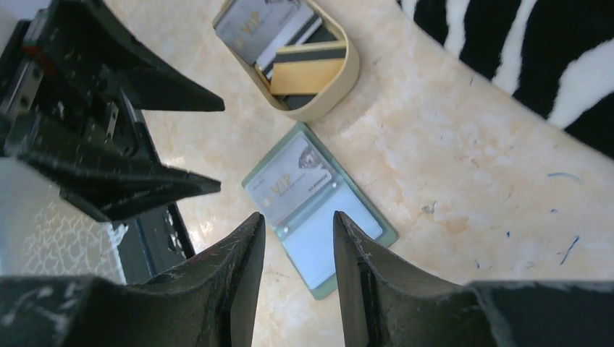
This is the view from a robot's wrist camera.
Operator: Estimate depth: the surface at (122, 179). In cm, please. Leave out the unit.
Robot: 18.5
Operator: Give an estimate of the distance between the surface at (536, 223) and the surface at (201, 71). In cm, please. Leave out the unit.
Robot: 42.0
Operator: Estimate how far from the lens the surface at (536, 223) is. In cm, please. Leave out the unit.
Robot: 23.8
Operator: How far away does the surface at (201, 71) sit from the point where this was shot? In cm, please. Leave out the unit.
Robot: 43.5
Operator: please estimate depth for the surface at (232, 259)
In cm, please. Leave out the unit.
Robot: 8.9
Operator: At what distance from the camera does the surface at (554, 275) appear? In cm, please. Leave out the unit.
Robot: 22.8
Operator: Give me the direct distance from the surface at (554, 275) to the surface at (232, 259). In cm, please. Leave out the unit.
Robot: 25.2
